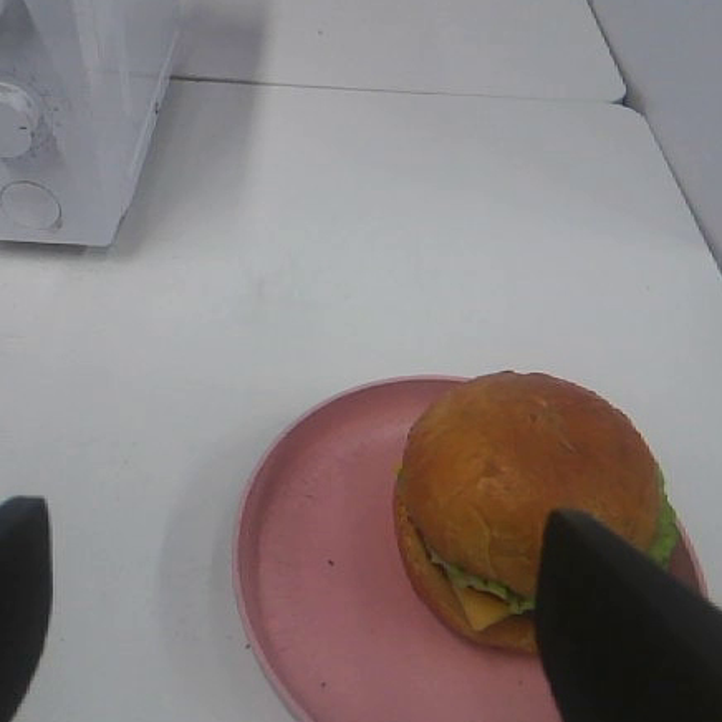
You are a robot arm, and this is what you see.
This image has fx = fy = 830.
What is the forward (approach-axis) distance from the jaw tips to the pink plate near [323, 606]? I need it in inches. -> 7.9 in
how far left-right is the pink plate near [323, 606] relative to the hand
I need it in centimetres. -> Right by 1.2 cm
